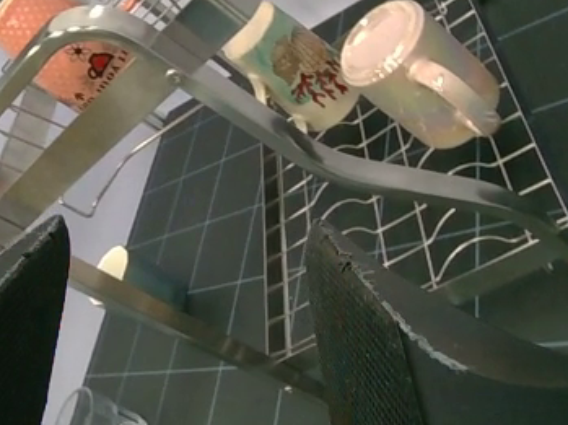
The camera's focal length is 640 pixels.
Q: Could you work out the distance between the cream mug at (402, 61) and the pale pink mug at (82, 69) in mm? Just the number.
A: 250
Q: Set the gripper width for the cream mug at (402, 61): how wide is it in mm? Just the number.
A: 81
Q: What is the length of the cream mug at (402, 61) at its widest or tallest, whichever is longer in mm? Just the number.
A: 138
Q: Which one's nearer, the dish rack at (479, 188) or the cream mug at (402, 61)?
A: dish rack
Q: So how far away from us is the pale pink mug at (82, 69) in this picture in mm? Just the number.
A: 418
